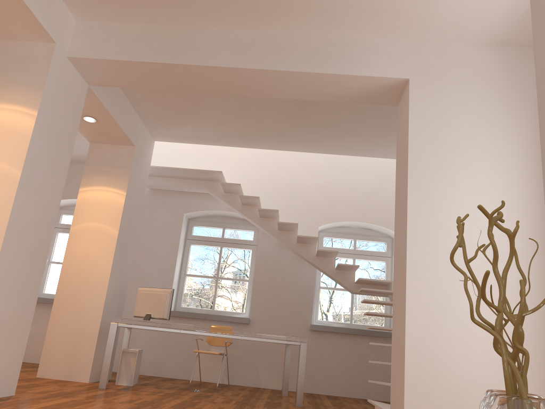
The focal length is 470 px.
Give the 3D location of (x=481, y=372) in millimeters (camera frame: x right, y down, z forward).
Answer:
(1528, 1229, 3453)

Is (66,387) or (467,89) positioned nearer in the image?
(467,89)

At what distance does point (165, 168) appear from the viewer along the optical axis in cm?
709

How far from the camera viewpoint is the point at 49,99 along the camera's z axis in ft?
13.7

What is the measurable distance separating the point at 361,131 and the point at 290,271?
269 centimetres

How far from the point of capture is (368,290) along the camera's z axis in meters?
6.19

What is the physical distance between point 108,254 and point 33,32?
2.79 m

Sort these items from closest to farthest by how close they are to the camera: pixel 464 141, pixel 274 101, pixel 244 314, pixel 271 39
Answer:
pixel 464 141 → pixel 271 39 → pixel 274 101 → pixel 244 314

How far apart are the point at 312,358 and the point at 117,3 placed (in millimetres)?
5538

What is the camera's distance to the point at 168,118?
633 centimetres

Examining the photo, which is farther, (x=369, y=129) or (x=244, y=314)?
(x=244, y=314)

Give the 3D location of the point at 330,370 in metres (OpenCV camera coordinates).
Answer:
(0.88, 2.53, 7.21)

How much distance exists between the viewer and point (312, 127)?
20.2ft

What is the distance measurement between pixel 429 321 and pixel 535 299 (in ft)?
2.72

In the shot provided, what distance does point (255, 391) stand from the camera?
658 cm

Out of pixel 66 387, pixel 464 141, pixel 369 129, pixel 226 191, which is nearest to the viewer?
pixel 464 141

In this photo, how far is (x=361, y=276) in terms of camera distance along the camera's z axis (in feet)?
31.8

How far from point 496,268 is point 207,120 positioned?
208 inches

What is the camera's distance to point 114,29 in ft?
14.6

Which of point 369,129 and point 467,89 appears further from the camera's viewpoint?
point 369,129

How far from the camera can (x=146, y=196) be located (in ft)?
26.8

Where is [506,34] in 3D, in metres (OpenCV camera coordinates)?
(2.04, -1.48, 4.11)

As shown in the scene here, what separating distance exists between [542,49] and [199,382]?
6.58 metres
